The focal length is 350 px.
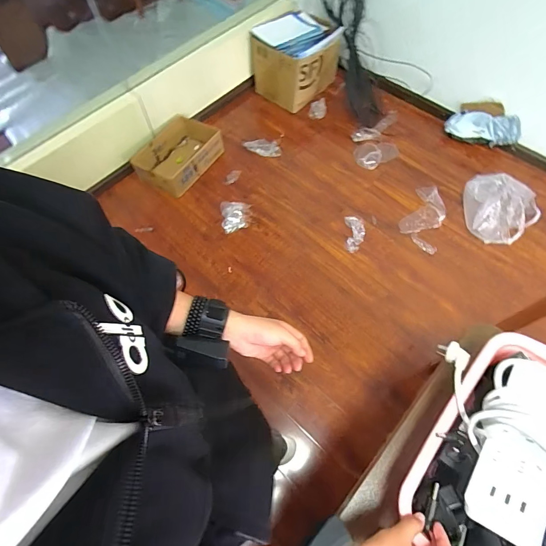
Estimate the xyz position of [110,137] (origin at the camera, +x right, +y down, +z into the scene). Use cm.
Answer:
(-74.4, -62.3, 158.8)

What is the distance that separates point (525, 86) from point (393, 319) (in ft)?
4.556

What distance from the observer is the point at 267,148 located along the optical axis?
1795 mm

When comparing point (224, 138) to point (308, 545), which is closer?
point (308, 545)

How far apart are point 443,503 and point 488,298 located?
1181 millimetres

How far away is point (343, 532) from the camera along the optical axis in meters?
0.379

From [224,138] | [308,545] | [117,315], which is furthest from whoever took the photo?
[224,138]

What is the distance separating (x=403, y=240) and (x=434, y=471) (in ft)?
4.007

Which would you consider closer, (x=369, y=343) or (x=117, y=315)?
(x=117, y=315)

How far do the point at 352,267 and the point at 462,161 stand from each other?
3.074 ft

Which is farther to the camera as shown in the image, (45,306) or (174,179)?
(174,179)

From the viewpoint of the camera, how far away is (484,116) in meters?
1.749

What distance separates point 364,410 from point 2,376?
4.095ft

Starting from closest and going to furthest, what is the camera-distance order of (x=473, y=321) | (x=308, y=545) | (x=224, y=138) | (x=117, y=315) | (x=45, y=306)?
(x=45, y=306), (x=117, y=315), (x=308, y=545), (x=473, y=321), (x=224, y=138)

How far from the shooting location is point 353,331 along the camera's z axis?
4.584 feet

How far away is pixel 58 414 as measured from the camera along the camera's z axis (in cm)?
20.3

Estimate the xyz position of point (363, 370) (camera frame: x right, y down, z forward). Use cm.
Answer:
(34.7, 37.4, 133.4)

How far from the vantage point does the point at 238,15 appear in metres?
1.843

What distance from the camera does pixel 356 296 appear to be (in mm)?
1457

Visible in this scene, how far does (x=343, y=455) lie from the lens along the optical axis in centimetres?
119.5

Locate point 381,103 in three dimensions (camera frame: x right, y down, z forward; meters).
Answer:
(0.615, -0.961, 1.967)

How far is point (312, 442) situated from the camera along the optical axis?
122.8 cm

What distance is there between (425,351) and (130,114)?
1.569m
